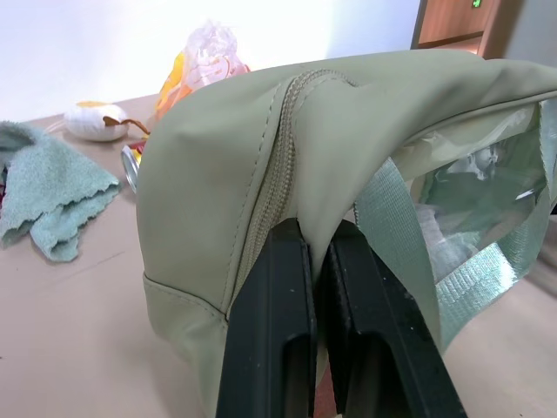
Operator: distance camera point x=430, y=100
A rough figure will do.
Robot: 0.09 m
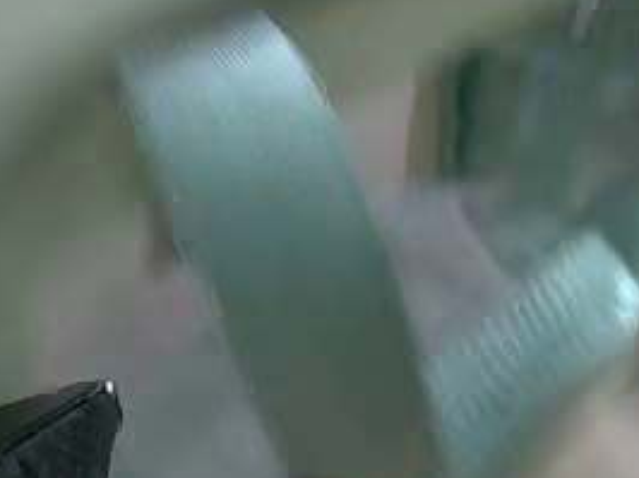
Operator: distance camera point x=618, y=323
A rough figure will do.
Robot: 0.21 m
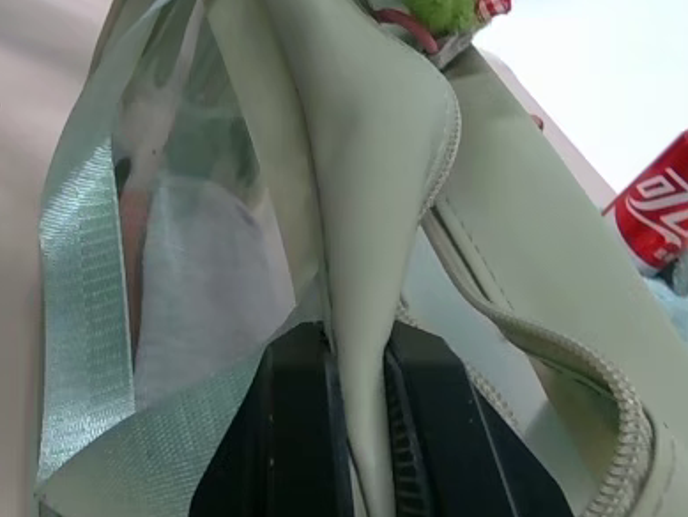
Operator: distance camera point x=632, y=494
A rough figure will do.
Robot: 0.08 m
